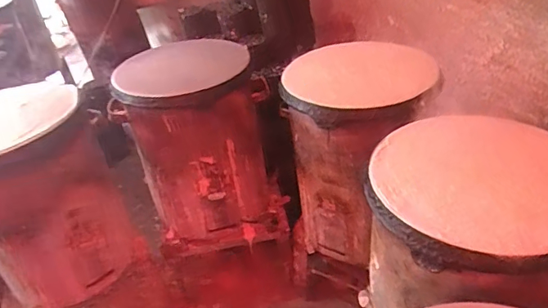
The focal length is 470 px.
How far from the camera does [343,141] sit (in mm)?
1110

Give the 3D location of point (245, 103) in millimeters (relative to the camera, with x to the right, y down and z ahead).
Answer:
(-77, -139, 1297)

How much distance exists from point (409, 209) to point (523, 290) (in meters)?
0.206

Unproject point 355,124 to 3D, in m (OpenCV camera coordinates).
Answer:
(0.184, -0.066, 1.069)

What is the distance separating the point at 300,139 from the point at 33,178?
64.2cm

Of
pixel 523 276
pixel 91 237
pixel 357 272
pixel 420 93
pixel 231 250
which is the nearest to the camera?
pixel 523 276

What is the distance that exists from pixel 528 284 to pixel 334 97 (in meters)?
0.537

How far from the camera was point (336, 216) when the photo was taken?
4.046 ft

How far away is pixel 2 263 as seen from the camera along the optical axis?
1.223 metres

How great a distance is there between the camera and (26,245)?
3.956 feet

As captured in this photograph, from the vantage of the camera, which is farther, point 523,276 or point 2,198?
point 2,198

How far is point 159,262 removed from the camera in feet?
5.375

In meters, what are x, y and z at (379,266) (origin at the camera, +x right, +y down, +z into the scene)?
(0.199, 0.212, 0.892)

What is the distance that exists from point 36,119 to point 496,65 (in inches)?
52.93

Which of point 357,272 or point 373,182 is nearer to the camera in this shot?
point 373,182

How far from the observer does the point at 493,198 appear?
0.767 meters

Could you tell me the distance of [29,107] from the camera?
45.06 inches

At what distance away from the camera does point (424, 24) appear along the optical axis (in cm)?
167.3

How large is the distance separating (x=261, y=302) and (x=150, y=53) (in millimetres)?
879

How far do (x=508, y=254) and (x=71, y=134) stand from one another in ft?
3.097

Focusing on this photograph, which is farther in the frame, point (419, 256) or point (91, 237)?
point (91, 237)

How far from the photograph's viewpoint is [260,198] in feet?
5.160

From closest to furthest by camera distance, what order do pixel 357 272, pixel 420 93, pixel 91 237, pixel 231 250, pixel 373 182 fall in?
pixel 373 182 < pixel 420 93 < pixel 91 237 < pixel 357 272 < pixel 231 250
